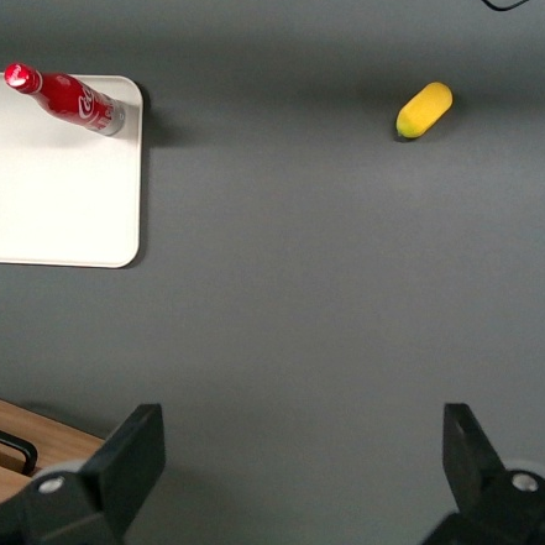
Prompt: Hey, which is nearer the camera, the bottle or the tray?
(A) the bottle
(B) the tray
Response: A

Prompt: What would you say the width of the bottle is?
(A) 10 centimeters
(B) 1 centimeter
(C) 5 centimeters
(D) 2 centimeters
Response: C

